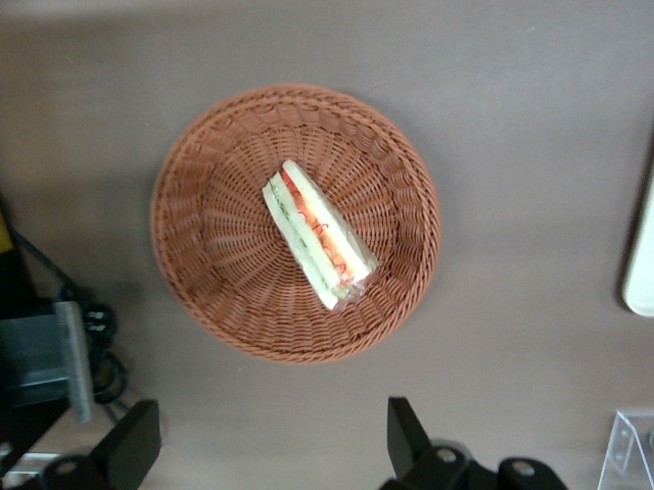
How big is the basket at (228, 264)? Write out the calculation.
True span ≈ 28.8 cm
Edge pixels: (151, 224), (438, 224)
Apparent span = 438 - 151 = 287 px
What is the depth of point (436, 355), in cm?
50.3
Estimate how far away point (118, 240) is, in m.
0.464
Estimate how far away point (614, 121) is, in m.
0.407
